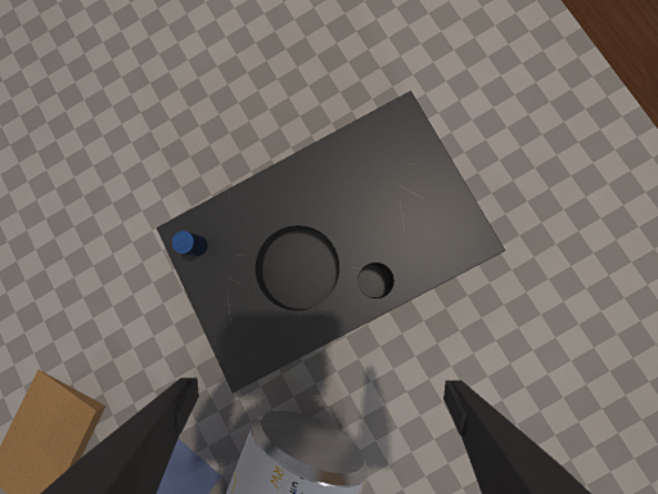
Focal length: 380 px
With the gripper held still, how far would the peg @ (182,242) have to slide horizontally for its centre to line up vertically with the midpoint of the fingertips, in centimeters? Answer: 9.5 cm
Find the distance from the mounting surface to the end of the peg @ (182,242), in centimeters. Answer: 1.8 cm
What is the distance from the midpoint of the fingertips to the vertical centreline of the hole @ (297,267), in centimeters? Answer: 4.8 cm
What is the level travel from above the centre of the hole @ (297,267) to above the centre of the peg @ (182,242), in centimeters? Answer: 5.7 cm
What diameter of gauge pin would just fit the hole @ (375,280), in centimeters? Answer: 1.9 cm
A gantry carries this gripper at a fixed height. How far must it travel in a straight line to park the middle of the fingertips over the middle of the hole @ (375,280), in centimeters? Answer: 4.2 cm
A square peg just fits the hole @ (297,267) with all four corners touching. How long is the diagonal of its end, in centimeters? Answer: 4.6 cm
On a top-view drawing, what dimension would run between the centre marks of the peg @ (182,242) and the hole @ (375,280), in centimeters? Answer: 10.0 cm
